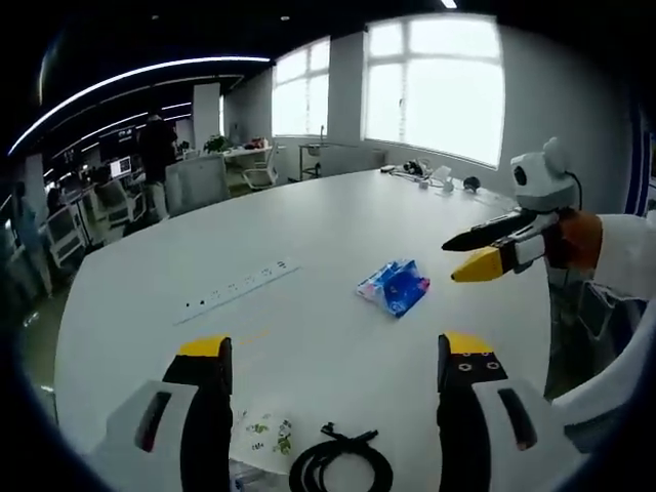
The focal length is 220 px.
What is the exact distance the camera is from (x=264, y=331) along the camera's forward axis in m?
0.318

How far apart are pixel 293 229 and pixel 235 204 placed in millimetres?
371

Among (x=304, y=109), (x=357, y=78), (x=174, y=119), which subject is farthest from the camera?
(x=174, y=119)

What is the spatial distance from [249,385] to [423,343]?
0.888 feet

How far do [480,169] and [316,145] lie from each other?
2.256 meters

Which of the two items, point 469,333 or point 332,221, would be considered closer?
point 469,333

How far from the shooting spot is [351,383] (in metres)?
0.247

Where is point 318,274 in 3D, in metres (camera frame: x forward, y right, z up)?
(0.456, -0.035, -0.065)

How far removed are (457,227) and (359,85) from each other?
257.3 centimetres

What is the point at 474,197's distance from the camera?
111.0 centimetres

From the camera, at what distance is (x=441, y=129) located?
6.170 feet

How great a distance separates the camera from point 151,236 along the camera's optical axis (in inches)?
22.68

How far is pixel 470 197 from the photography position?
1.092 meters

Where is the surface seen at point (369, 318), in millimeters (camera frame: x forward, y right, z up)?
(353, 60, -128)

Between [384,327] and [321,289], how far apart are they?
145 millimetres

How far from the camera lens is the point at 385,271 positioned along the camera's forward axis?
46.2 cm

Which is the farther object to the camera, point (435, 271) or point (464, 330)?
point (435, 271)

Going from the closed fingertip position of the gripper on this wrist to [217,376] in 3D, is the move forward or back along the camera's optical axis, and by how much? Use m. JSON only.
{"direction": "back", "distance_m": 0.059}

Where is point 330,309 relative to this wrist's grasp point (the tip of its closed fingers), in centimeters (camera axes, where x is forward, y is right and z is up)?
(24.7, -0.5, -6.5)

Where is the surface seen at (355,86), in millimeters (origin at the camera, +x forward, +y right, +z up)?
(2339, 273, 2106)

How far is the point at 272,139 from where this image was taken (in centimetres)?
413.4

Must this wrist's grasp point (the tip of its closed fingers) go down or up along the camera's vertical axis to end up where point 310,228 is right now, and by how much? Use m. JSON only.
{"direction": "up", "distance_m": 0.097}

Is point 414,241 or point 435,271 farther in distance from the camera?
point 414,241

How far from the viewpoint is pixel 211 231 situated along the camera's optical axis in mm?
615

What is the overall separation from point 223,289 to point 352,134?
9.354 ft

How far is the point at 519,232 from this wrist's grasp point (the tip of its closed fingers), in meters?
0.196

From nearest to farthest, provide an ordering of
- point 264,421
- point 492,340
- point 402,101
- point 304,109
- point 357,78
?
point 264,421
point 492,340
point 402,101
point 357,78
point 304,109
